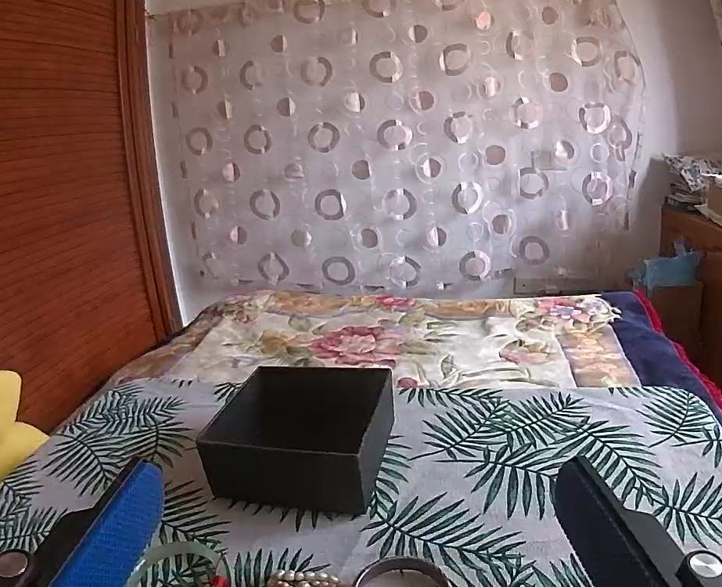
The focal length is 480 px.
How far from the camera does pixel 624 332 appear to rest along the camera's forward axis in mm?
1206

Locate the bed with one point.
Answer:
(558, 466)

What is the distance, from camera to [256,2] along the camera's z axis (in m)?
1.997

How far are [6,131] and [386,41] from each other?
64.85 inches

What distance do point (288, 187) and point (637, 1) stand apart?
1942mm

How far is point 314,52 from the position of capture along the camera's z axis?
2037mm

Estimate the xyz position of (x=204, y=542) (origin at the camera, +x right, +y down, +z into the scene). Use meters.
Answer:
(-0.113, 0.177, 0.299)

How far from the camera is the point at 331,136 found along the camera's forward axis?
2.144 meters

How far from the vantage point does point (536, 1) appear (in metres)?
1.788

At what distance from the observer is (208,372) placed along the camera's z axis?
1.127 meters

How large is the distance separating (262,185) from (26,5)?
1.504 m

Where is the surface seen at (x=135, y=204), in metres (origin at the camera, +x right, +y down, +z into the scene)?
(-0.693, -0.284, 1.361)

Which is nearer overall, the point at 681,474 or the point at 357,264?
the point at 681,474

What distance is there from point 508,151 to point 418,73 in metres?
0.531

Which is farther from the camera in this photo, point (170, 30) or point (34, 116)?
point (170, 30)

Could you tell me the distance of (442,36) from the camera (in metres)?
1.923

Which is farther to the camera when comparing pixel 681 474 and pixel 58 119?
pixel 58 119

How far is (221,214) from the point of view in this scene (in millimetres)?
2336
